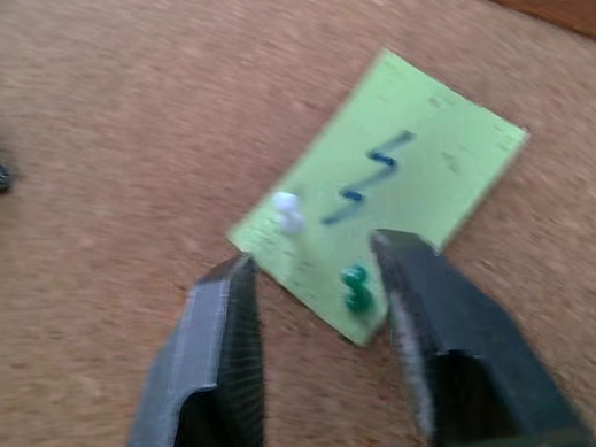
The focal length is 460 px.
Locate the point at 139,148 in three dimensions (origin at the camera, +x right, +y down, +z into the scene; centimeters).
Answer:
(-5.8, -2.7, 16.3)

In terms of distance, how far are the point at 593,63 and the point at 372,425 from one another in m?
0.15

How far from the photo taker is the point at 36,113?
0.17 m

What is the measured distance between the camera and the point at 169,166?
0.16 metres

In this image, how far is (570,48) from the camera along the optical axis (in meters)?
0.17

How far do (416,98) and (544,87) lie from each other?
4.4 cm

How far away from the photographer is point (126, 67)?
0.594 ft

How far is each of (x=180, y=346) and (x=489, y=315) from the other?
0.05 metres

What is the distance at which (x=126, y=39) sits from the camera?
7.41 inches

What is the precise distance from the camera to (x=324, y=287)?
0.13 metres

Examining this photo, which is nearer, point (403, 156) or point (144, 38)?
point (403, 156)

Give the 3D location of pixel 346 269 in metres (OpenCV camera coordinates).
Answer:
(0.014, 0.014, 0.134)

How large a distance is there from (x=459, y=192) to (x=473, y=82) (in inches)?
1.84

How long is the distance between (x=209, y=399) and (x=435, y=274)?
42mm

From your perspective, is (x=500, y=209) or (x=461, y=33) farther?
(x=461, y=33)

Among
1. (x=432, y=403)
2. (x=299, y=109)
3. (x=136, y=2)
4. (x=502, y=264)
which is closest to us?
(x=432, y=403)

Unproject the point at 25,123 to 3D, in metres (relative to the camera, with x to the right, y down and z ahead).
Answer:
(-0.107, -0.039, 0.172)

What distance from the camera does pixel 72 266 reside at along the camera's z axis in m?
0.14

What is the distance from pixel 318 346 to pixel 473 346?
0.07 m

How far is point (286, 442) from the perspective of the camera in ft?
0.38

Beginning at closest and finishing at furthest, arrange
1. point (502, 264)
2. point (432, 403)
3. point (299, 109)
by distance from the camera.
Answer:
point (432, 403) < point (502, 264) < point (299, 109)

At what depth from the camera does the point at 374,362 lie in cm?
12.4
